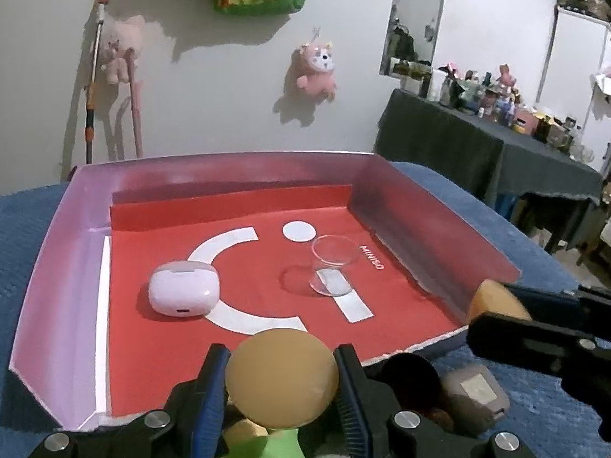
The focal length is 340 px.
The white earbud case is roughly 0.052 meters across.
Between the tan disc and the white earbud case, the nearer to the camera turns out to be the tan disc.
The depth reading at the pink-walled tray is 0.179 meters.
